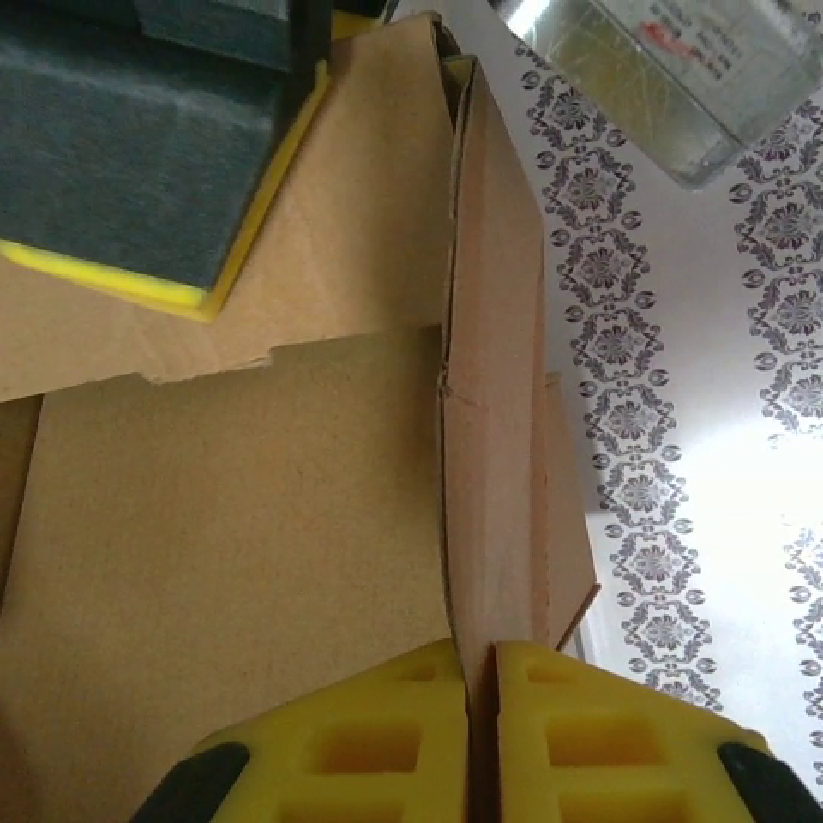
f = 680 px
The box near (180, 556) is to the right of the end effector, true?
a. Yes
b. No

b

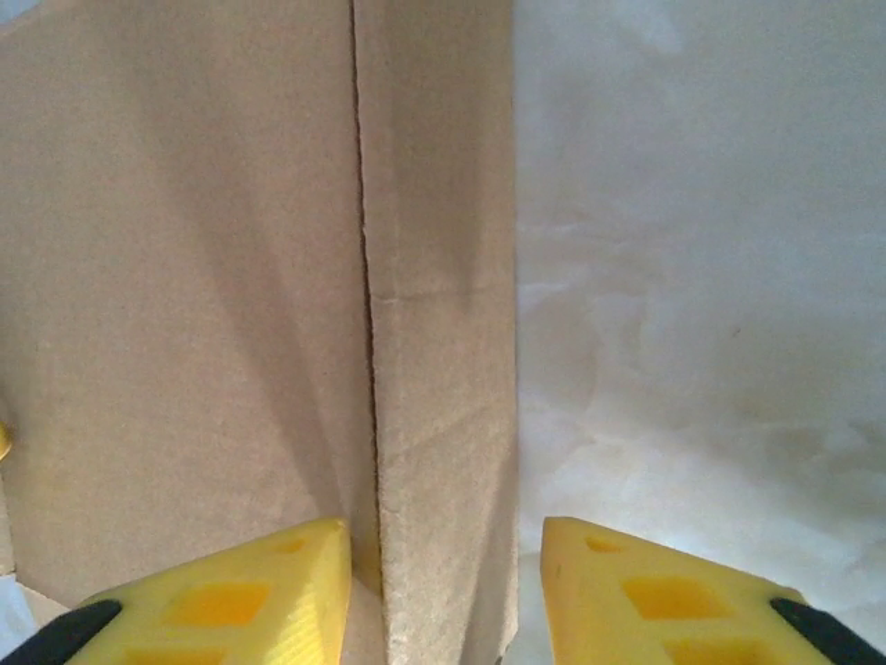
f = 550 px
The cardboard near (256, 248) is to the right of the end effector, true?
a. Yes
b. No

b

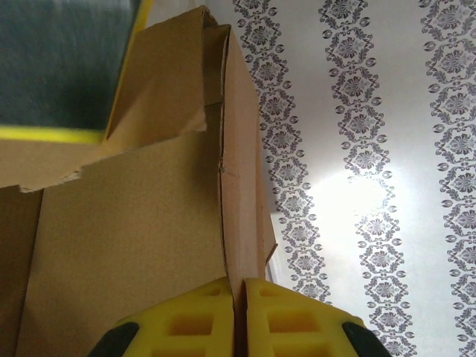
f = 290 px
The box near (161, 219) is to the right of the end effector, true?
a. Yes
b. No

b

